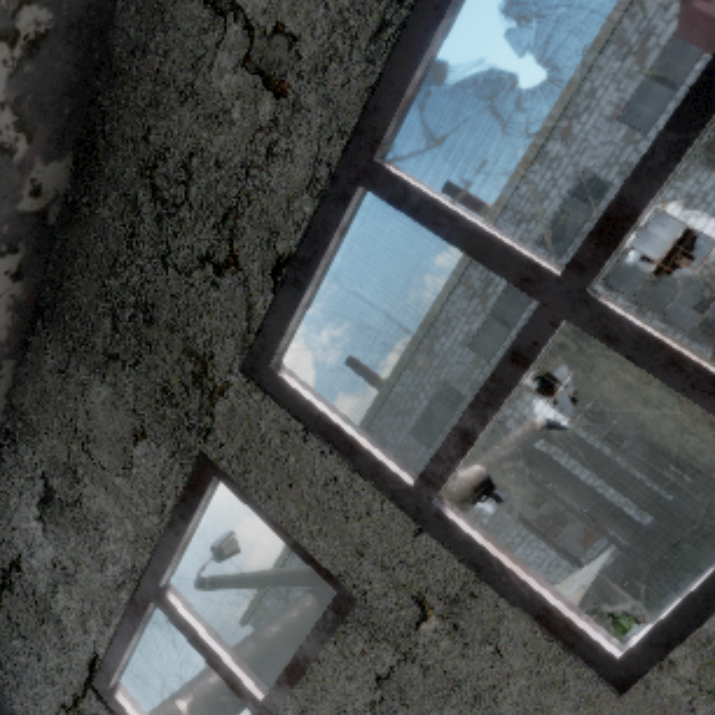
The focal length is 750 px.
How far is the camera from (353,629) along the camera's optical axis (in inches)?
170

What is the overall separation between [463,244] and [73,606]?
4.30 m

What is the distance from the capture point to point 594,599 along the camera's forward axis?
24121 mm

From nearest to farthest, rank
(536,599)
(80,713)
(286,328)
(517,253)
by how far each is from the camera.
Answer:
(517,253) < (536,599) < (286,328) < (80,713)

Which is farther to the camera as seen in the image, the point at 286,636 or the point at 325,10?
the point at 286,636

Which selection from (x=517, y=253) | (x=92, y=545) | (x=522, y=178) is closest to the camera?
(x=517, y=253)

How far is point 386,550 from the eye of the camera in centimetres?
411

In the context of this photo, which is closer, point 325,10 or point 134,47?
point 325,10

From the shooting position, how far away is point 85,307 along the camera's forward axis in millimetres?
4951

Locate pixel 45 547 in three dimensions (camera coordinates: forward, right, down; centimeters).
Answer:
(576, -257, 156)

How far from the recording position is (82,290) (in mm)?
4931

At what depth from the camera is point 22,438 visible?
563 cm

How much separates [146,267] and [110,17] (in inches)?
59.0

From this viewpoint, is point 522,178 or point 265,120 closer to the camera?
point 265,120

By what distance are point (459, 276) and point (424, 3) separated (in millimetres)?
25402

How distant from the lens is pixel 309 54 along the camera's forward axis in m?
3.76

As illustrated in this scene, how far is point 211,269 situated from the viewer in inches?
170

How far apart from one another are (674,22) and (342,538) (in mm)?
24562

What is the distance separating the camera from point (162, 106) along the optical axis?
4.28 metres

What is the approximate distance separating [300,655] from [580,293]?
9.10 feet

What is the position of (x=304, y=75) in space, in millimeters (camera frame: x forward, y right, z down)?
(3791, -294, -1416)

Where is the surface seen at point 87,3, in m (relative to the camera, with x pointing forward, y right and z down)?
(4.12, -1.57, -2.04)

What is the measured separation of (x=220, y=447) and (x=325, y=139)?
1952 millimetres
